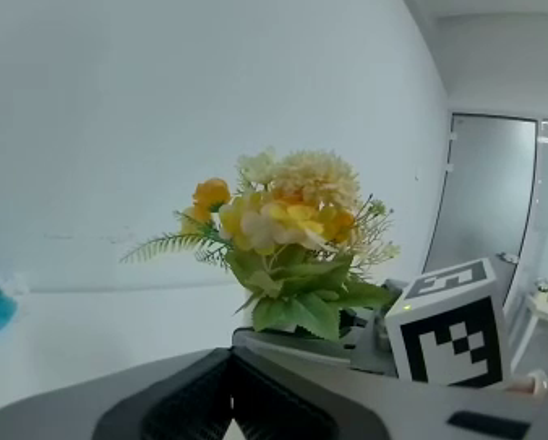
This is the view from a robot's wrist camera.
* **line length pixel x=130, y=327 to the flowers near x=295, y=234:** 377 mm
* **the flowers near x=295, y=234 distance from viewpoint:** 167 mm
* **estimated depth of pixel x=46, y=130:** 294 mm
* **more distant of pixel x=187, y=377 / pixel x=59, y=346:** Pixel x=59, y=346
